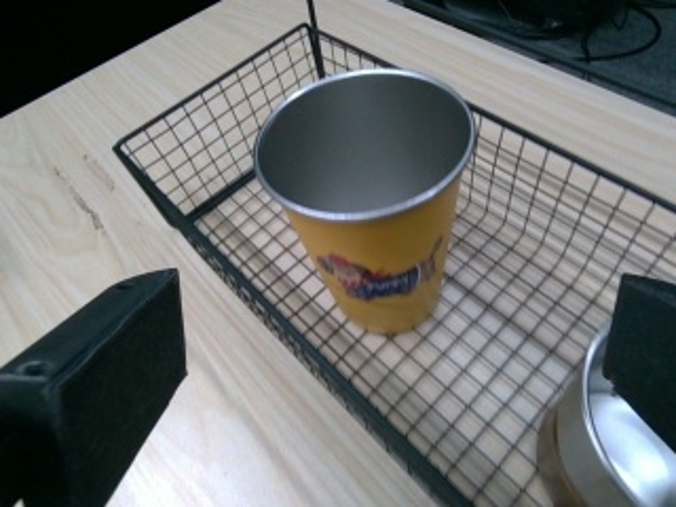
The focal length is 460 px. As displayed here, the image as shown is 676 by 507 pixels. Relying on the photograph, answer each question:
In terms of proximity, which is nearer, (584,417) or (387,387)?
(584,417)

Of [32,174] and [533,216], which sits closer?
[533,216]

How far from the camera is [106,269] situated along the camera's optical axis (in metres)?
0.31

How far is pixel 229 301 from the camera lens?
0.912ft

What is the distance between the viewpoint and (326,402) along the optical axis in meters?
0.23

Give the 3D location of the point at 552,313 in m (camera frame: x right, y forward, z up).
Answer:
(0.115, 0.243, -0.032)

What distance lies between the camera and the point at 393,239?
0.17 m

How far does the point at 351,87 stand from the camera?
20.5cm

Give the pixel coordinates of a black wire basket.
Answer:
[218, 148]

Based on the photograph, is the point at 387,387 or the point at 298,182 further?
the point at 387,387

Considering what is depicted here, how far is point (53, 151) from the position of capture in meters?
0.39

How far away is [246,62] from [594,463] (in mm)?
265

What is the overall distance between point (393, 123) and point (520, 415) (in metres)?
0.15

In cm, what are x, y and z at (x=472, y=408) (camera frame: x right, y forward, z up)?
(6.5, 22.0, -7.5)

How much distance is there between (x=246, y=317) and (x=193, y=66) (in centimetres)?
27.8

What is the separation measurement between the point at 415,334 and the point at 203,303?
0.13 m

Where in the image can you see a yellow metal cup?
[372,199]

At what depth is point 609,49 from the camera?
1366 mm

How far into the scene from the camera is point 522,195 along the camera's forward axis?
29.1 cm
